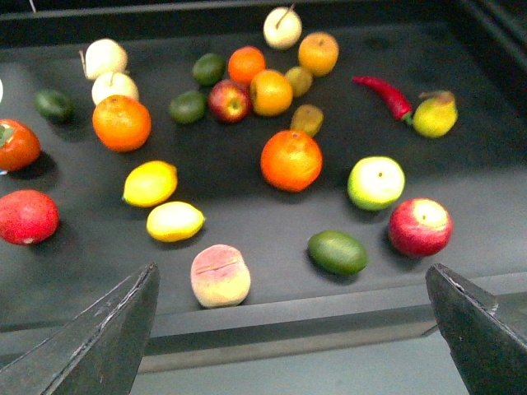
Prompt: Does aligning the hand with the green avocado located at (338,253) involve moving right? Reply YES or NO.
Response: YES.

Prompt: If the hand keeps moving straight where it points, how far until the fingertips are level with the green avocado located at (338,253)? Give it in cm. Use a full sentence.
Response: Counting only the direction the gripper points, the green avocado located at (338,253) is ahead of the jaw tips by 25.1 cm.

